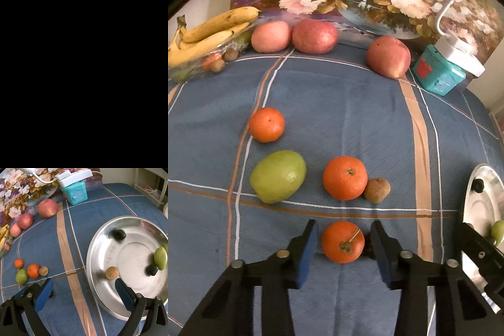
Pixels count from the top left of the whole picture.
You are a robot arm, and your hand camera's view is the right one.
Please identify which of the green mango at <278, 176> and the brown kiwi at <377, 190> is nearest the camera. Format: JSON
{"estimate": "green mango"}
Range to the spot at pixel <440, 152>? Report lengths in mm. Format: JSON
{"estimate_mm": 198}
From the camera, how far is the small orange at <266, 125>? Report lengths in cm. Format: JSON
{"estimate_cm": 13.7}
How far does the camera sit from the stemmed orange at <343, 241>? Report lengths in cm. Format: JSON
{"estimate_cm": 11.4}
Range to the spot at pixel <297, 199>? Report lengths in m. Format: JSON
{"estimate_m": 0.144}
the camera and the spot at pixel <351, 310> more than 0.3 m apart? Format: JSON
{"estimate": false}
